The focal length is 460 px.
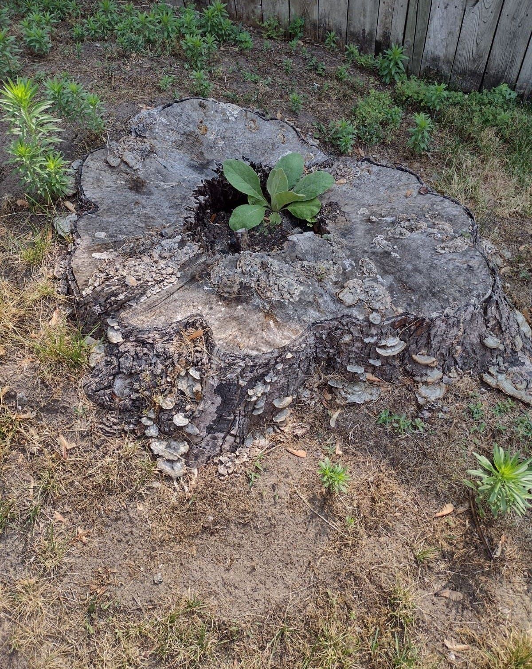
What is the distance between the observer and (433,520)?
7.24 feet

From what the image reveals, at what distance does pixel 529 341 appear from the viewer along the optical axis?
272 cm

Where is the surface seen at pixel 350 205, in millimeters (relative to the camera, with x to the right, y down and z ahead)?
(510, -774, 2783)

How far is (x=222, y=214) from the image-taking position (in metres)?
3.02

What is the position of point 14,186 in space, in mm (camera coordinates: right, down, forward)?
(-1671, -981, 3080)

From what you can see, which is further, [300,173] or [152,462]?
[300,173]

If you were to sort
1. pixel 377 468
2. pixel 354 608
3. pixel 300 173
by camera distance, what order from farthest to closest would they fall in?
pixel 300 173 > pixel 377 468 > pixel 354 608

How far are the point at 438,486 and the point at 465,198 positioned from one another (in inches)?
90.6

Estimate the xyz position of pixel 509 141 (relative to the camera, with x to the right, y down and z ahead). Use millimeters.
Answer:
(2091, -1655, 3979)

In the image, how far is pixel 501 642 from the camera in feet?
6.20

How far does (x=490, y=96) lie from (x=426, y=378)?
10.2ft

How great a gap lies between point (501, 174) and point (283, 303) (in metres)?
2.58

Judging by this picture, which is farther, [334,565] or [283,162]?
[283,162]

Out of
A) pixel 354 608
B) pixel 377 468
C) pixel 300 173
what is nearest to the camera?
pixel 354 608

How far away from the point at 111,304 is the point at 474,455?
6.38 feet

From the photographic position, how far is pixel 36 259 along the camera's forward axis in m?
2.67

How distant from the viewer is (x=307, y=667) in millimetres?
1822

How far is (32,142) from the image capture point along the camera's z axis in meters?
2.62

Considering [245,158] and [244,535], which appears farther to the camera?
[245,158]

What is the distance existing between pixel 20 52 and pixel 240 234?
2.97 metres

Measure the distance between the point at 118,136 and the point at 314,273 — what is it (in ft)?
6.04

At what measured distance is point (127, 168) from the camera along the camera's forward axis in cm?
276

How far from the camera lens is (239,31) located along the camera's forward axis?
14.5ft
